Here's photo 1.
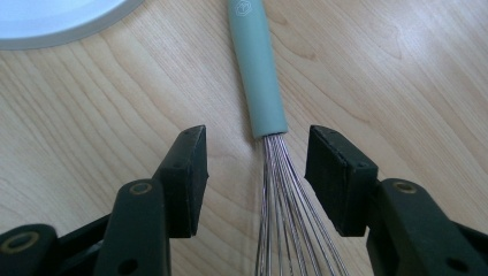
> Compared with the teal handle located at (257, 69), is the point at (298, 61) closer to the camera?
No.
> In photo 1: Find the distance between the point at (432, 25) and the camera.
21.1 centimetres.
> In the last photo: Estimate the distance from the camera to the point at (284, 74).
18.2 centimetres.
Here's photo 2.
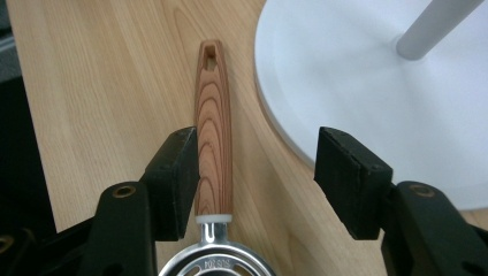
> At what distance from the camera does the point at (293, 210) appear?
14.8 centimetres.
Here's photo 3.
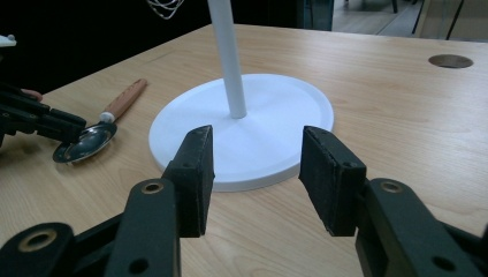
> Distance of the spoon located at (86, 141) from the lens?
27.5 centimetres.
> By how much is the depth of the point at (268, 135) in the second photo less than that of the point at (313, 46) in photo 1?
2.6 centimetres.
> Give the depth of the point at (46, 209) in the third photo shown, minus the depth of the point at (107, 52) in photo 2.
4.0 centimetres.
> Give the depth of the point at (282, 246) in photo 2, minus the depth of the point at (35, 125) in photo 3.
-12.6 centimetres.
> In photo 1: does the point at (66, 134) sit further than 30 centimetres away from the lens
No.
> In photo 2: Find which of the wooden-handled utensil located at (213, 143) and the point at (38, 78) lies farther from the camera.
The point at (38, 78).
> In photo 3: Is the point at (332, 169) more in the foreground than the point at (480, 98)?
Yes.
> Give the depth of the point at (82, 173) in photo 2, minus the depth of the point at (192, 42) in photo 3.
-41.4 centimetres.
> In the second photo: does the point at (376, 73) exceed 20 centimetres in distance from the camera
No.
